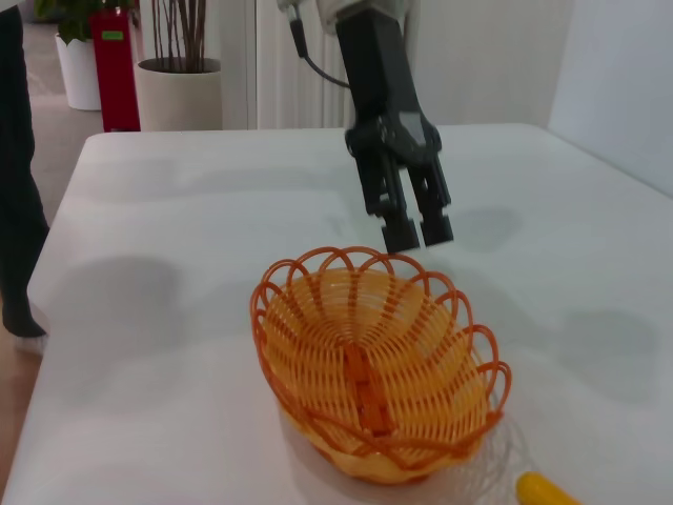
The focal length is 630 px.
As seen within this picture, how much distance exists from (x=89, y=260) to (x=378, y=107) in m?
0.252

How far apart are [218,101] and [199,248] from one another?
6.132 ft

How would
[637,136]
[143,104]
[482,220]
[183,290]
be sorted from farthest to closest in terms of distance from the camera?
1. [143,104]
2. [637,136]
3. [482,220]
4. [183,290]

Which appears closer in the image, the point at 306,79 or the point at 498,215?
the point at 498,215

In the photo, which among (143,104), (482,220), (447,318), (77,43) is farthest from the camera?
(77,43)

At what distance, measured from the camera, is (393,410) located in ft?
1.111

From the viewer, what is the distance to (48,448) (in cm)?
31.1

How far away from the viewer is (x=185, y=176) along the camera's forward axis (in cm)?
66.4

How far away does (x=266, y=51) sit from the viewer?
1.800 metres

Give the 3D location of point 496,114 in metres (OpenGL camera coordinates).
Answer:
(0.315, 0.287, -1.315)

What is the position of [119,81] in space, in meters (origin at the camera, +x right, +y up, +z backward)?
(-1.113, 0.856, -3.192)

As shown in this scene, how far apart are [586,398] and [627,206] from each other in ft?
1.088

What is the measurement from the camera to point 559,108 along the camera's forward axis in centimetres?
84.7

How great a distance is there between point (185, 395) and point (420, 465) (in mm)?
143

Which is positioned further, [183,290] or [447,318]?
[183,290]

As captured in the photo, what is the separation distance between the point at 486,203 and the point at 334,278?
0.869 feet

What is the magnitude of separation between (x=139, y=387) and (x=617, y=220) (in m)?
0.456

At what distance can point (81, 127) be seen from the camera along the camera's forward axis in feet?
10.762

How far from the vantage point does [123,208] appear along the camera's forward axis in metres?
0.580

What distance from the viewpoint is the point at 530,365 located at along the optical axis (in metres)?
0.388

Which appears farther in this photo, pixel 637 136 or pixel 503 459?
pixel 637 136

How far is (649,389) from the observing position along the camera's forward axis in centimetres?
37.1

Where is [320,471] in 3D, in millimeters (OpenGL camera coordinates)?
(-11, -104, -304)
